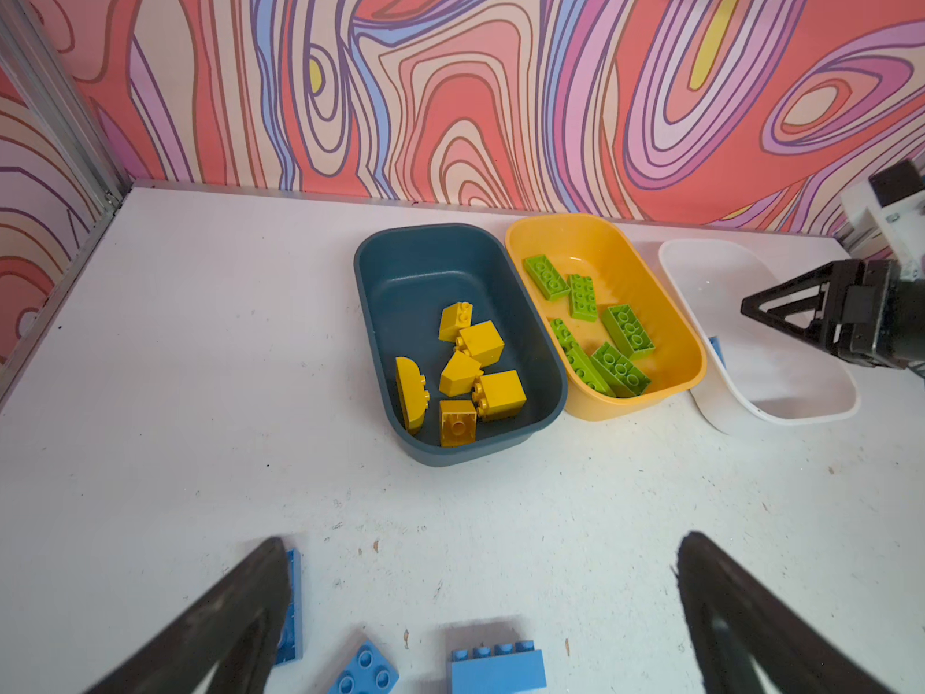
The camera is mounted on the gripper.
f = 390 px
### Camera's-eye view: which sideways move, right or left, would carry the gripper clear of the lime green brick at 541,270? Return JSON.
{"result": "left"}

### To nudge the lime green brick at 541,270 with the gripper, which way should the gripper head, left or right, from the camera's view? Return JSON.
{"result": "right"}

